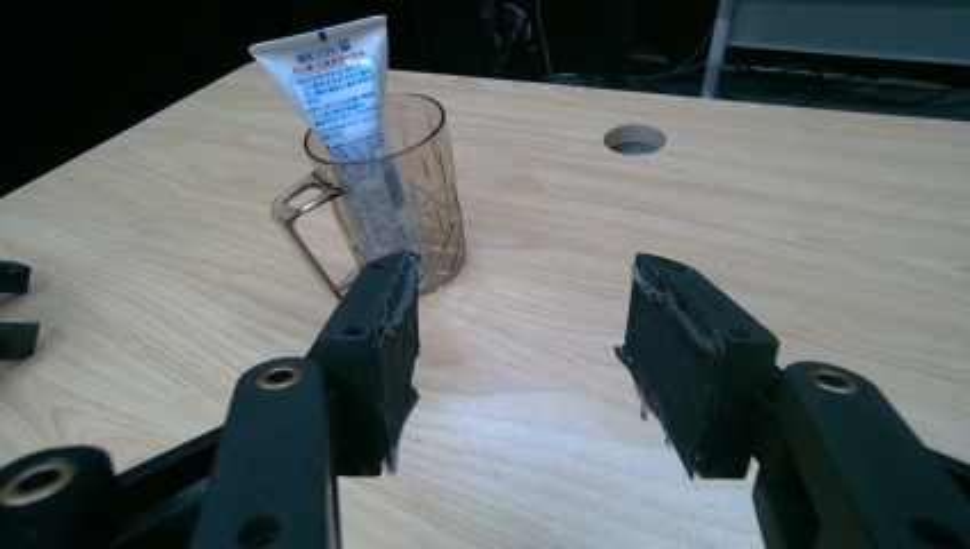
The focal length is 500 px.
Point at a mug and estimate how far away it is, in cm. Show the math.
Pixel: (412, 165)
Edge pixels: (271, 212), (454, 186)
Span in the image = sqrt((454 - 271)**2 + (212 - 186)**2) = 185 px
True span ~ 9.7 cm
Distance = focal length * true span / span in the image = 500 * 9.7 / 185 = 26.2 cm
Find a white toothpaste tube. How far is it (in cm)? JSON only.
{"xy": [326, 62], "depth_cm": 23.1}
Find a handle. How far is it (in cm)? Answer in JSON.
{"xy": [284, 211], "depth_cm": 25.2}
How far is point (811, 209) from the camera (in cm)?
32.4
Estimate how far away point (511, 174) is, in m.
0.396
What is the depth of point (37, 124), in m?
0.697
